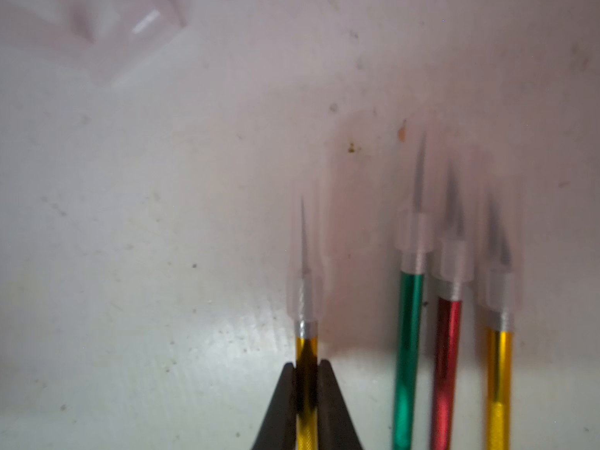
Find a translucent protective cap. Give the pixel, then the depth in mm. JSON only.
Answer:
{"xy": [306, 257], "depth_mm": 106}

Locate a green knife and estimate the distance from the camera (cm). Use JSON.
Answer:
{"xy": [409, 337], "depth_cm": 9.6}

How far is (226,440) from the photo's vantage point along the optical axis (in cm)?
13.1

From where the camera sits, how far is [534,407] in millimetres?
96

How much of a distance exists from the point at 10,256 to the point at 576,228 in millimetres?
248

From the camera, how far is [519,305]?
92mm

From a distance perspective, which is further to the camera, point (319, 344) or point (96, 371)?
point (96, 371)

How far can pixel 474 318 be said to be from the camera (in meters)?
0.10

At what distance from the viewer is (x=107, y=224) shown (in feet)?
0.41

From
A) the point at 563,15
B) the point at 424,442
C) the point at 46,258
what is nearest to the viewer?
the point at 563,15

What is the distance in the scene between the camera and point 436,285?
0.09m

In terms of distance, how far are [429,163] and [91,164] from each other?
14.1 cm

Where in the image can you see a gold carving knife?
[306, 429]

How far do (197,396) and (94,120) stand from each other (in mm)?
127

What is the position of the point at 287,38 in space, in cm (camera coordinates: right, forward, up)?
(-0.4, 9.4, 6.2)

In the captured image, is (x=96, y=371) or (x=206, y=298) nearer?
(x=206, y=298)

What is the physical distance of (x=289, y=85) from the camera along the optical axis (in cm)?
9.7

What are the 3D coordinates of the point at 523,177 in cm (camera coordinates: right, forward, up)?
(7.6, 8.5, 1.5)

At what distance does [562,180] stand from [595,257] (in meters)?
0.03

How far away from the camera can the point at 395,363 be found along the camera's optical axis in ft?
0.35
